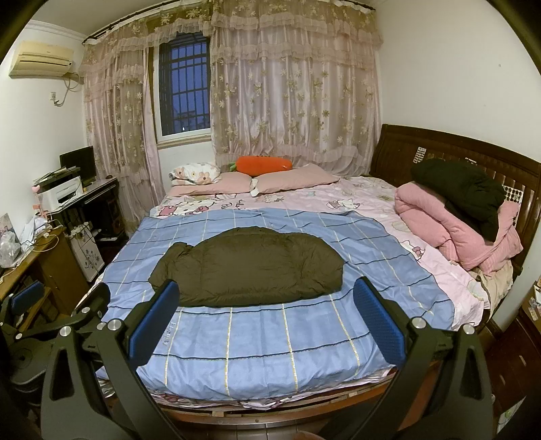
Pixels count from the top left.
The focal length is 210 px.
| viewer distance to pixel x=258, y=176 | 167.6 centimetres. |
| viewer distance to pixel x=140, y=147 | 159.6 centimetres. |
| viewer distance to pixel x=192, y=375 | 37.1 centimetres. |
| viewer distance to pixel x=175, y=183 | 156.4 centimetres. |
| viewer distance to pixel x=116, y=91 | 129.9 centimetres. |
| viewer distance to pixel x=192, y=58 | 146.5 centimetres. |
